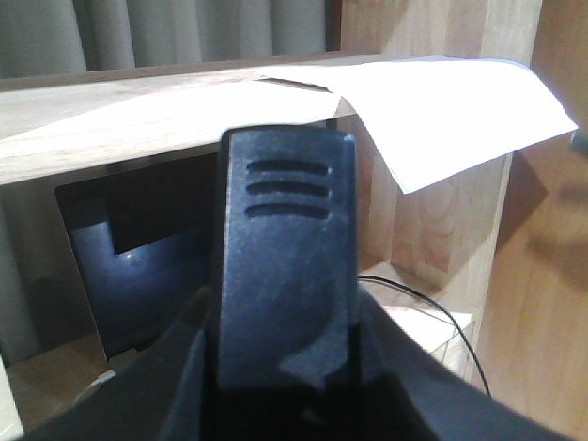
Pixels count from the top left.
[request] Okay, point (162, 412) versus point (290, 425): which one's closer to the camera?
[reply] Point (162, 412) is closer.
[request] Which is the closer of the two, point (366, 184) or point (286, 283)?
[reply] Point (286, 283).
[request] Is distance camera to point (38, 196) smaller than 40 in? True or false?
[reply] True
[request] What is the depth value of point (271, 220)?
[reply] 3.9 in.
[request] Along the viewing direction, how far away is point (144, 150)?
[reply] About 10.7 in.
